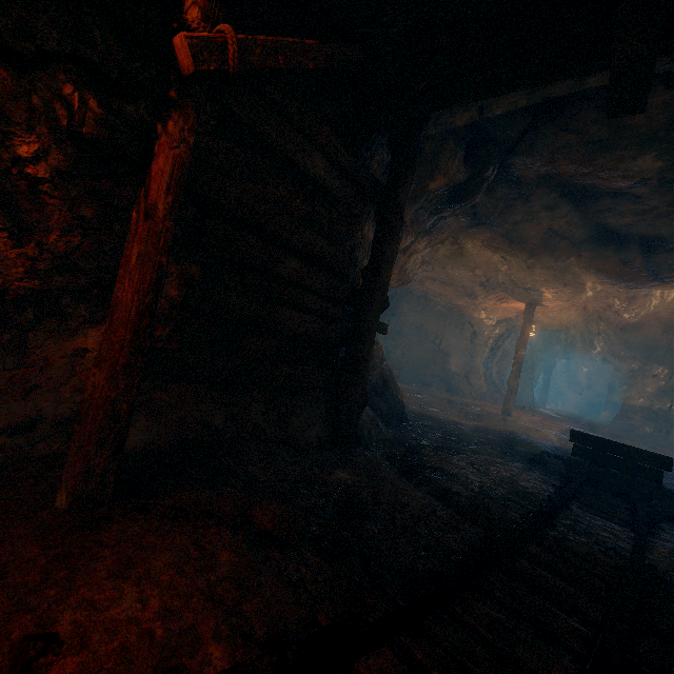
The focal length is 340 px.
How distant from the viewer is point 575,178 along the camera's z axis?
5.66m

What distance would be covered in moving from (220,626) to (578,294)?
14.3m

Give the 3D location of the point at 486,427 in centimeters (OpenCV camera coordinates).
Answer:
(405, 245, 916)

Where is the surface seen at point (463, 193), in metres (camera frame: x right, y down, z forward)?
(2.35, -2.66, 6.24)

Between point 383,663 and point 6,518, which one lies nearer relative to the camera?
point 383,663

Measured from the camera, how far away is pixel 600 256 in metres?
8.03

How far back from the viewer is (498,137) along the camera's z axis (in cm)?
530

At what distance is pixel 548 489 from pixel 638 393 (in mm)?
20655

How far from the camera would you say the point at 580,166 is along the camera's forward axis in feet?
17.2

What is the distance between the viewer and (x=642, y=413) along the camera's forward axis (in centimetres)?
1895

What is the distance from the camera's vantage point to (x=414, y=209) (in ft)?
20.8

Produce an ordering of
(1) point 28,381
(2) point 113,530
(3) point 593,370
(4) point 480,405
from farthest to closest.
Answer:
(3) point 593,370
(4) point 480,405
(1) point 28,381
(2) point 113,530

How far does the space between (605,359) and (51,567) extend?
29.1 meters

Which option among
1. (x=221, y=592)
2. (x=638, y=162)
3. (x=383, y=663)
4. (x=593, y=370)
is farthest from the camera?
(x=593, y=370)

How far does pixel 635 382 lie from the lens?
19578mm

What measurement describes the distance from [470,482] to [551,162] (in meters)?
5.00

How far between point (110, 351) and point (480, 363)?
21.9m

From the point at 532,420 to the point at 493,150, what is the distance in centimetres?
1188

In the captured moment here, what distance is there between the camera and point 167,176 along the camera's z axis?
2047 mm

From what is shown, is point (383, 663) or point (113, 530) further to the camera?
point (113, 530)

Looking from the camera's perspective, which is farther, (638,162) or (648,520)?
(638,162)

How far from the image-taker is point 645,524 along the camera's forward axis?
12.2 feet

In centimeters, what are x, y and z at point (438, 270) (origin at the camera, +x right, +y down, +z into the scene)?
(360, -237, 1194)
